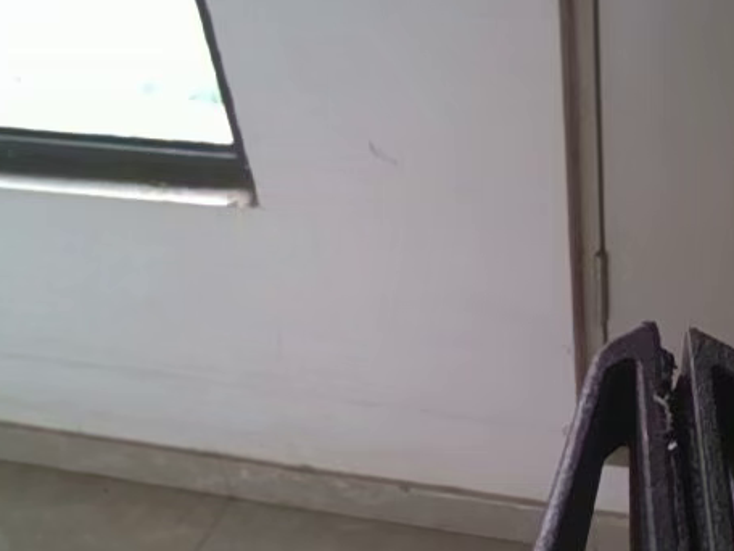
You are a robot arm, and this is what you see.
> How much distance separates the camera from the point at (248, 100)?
127.8cm
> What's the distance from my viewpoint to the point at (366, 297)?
136.8cm
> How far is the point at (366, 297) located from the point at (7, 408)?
71.9cm
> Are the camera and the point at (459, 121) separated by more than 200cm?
no
